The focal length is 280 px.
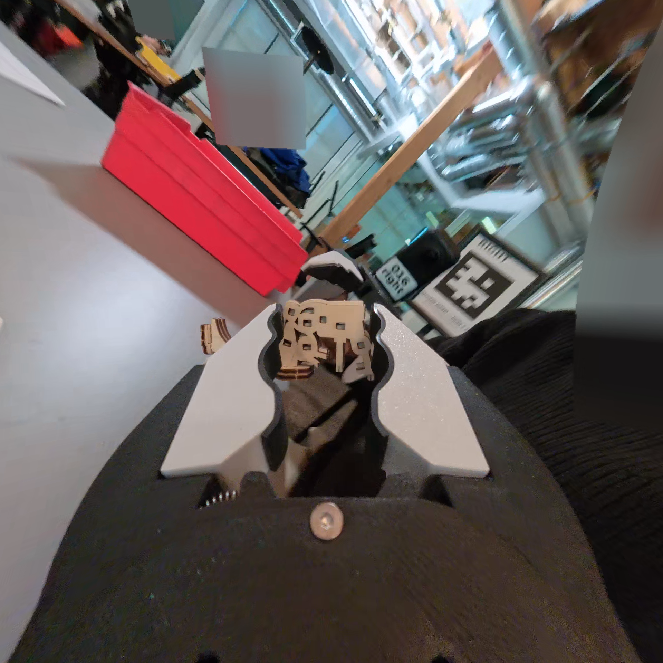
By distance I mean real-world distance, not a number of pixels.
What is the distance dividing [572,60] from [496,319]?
3546 mm

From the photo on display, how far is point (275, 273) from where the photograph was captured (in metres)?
0.43

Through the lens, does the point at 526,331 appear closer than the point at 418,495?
No

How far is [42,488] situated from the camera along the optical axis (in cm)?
11.1

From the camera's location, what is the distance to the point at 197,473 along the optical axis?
2.42 inches

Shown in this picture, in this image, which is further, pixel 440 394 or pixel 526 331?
pixel 526 331

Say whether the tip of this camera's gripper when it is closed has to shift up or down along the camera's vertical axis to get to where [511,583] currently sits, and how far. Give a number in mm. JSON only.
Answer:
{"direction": "down", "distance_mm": 53}

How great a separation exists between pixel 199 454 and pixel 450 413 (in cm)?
6.4

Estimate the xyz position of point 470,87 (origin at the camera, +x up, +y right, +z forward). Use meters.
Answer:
(2.113, 1.207, 2.410)

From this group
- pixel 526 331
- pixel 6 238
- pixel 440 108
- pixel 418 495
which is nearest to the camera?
pixel 418 495

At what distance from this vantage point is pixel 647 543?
0.472 feet

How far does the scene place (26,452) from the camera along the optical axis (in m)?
0.12

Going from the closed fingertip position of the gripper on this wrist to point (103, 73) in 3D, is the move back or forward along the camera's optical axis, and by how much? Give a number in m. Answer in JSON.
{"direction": "forward", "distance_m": 2.631}

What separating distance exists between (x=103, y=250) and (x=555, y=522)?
32.5 cm

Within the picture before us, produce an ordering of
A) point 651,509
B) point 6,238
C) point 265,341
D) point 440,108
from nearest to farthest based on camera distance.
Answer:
point 265,341, point 651,509, point 6,238, point 440,108

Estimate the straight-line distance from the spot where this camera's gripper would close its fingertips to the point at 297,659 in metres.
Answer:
0.13

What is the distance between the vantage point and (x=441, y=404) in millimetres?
78

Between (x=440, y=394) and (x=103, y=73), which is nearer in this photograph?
(x=440, y=394)

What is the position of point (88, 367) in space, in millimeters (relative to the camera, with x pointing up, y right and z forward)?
(-21, -139, 159)

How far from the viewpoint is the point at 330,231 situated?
2800 mm

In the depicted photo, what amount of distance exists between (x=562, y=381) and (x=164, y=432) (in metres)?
0.29

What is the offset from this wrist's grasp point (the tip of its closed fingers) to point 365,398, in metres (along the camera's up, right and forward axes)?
(-0.097, 0.042, 0.190)

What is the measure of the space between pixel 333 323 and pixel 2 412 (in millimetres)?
147

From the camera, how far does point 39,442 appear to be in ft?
0.40

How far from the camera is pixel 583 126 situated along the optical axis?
207.0 centimetres

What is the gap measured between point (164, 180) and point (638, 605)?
0.54 metres

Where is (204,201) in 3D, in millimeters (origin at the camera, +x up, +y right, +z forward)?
(176, -172, 377)
